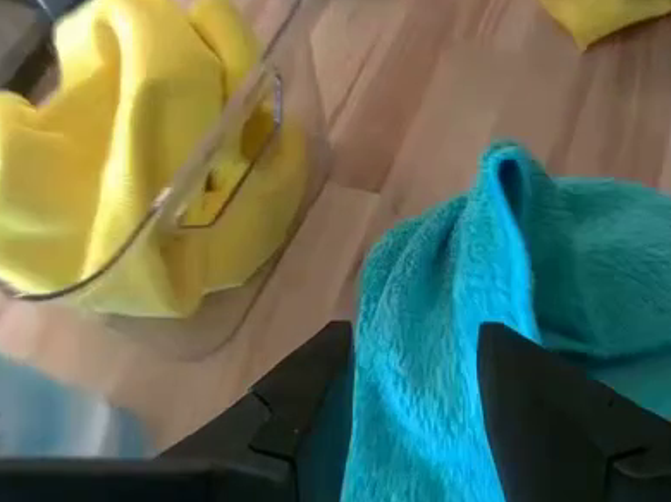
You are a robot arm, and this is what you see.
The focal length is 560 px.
Operator question: how far should I jog the arm left/right and up/down to center on the yellow towel at pixel 597,0? Tell me briefly.

About 122 millimetres to the right and 84 millimetres up.

which way to nudge the arm for the teal towel at pixel 585,260, left or right
Answer in a sentence.

It's right for the teal towel at pixel 585,260.

Estimate how much forward motion is left before the fingertips draw even with the teal towel at pixel 585,260. Tell me briefly.

86 millimetres forward.

